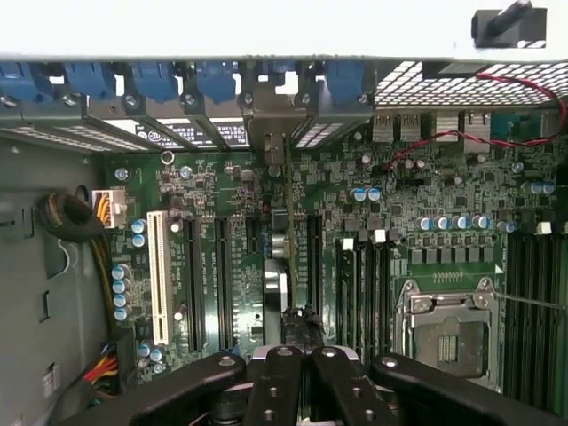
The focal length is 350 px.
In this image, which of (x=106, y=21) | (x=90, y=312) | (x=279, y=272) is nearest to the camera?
(x=106, y=21)

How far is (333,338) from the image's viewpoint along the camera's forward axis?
0.793ft

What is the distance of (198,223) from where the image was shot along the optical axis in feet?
0.754

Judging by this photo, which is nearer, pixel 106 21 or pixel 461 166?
pixel 106 21

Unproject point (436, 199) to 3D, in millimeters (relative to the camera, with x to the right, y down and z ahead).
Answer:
(106, -12, 241)

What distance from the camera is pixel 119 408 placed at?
77mm

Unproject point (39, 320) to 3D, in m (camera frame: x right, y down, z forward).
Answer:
(-0.120, 0.051, 0.169)

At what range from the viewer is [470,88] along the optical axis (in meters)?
0.165

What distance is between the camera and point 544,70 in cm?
14.0

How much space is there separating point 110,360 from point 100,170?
119mm

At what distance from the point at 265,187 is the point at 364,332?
12.1 centimetres

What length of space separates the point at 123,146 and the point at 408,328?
220 mm

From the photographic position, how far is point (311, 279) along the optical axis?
237mm

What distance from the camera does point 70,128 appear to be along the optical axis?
13.8cm

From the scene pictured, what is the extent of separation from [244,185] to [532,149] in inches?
8.01

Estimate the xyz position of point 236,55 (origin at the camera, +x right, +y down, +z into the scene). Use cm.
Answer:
(-1.1, -3.8, 8.3)

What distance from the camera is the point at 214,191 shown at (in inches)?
9.13

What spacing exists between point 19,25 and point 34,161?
108mm

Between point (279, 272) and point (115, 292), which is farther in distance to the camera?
point (115, 292)

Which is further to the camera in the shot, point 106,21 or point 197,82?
point 197,82

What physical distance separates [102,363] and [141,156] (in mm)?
128

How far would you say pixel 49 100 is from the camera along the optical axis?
0.116 metres

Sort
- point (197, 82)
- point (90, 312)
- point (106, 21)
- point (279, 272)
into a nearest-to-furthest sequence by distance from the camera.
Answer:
point (106, 21)
point (197, 82)
point (279, 272)
point (90, 312)
